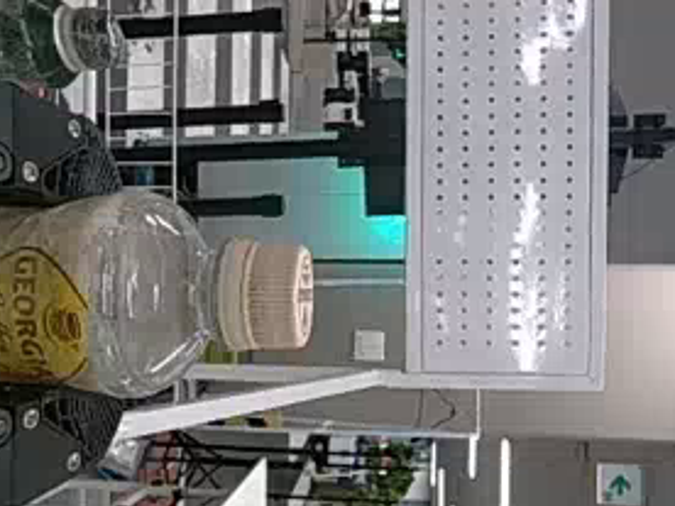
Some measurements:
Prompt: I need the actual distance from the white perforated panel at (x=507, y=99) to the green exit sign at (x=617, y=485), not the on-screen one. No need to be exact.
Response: 303 centimetres

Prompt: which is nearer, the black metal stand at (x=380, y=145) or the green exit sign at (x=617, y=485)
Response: the black metal stand

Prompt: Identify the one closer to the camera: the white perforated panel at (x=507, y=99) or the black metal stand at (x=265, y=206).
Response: the white perforated panel

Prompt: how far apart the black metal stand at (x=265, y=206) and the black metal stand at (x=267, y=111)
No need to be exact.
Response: 32 centimetres

